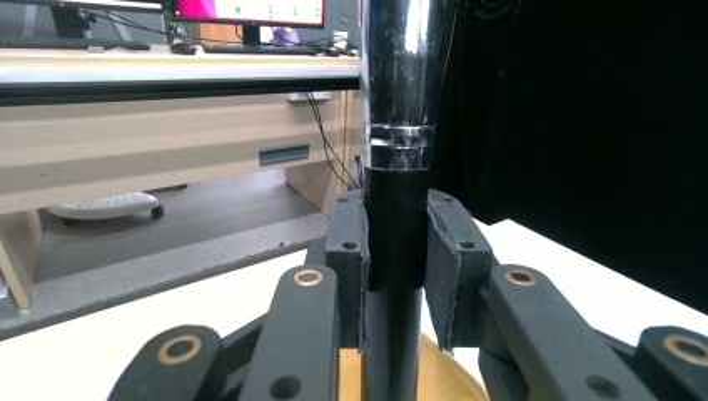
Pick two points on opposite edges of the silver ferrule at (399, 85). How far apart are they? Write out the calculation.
True span ≈ 2.0 cm
Edge pixels: (361, 85), (441, 85)
Span in pixels = 441 - 361 = 80 px
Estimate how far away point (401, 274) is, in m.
0.10
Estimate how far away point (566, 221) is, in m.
1.20
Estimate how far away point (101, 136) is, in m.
1.07
